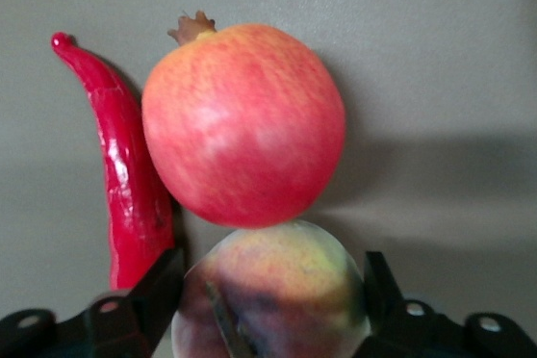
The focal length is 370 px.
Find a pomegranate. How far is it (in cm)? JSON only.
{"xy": [243, 113], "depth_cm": 11.6}
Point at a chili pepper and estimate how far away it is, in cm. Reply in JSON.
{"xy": [137, 194], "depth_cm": 18.9}
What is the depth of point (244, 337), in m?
0.126
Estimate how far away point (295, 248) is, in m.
0.141
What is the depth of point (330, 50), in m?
0.177
